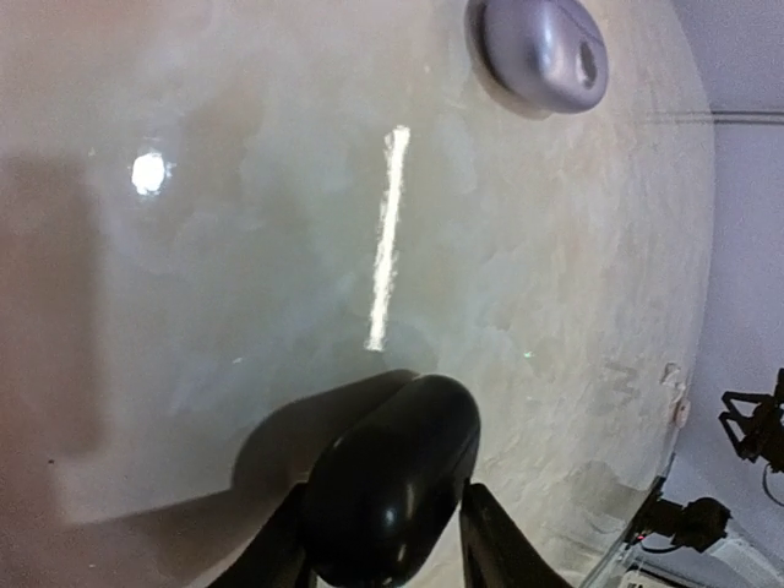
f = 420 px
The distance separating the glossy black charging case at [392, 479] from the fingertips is 3 centimetres.
